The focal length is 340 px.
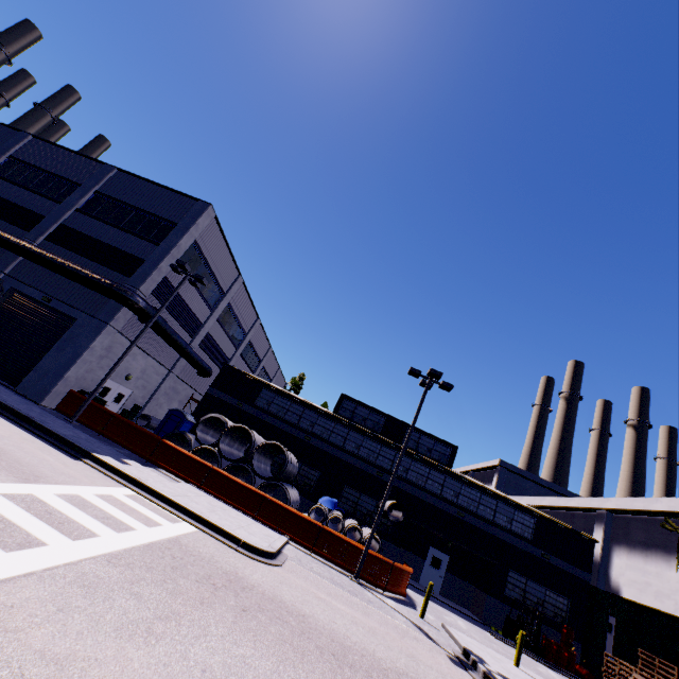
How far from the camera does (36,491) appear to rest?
24.5 ft

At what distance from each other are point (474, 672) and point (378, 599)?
3789 mm

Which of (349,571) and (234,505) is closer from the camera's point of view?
(349,571)

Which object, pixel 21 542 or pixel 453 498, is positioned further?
pixel 453 498

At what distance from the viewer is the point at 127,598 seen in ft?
17.5

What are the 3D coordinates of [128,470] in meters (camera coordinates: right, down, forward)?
(-7.72, 4.81, 12.45)

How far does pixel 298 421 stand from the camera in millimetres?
26531

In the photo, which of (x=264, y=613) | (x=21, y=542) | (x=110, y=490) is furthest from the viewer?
(x=110, y=490)

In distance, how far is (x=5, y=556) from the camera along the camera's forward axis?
4859 mm

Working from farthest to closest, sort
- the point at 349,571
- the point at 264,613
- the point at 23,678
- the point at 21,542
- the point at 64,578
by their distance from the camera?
the point at 349,571, the point at 264,613, the point at 21,542, the point at 64,578, the point at 23,678

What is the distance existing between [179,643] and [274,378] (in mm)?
46914

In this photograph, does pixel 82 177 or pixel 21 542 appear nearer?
pixel 21 542

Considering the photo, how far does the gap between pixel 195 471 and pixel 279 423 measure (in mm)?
10060

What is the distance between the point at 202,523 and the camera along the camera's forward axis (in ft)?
36.8

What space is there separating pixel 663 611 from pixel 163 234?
3647 cm

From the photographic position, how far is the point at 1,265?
20453mm

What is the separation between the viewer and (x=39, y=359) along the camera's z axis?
61.0 ft

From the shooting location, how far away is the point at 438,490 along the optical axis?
2461 cm

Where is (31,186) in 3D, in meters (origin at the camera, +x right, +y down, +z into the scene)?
(-21.49, -10.69, 23.67)

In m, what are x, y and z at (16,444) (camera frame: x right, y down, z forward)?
(-9.43, 3.05, 9.91)

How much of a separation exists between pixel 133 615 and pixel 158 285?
2007 cm

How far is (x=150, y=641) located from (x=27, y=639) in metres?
1.52

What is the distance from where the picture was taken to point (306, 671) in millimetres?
5926
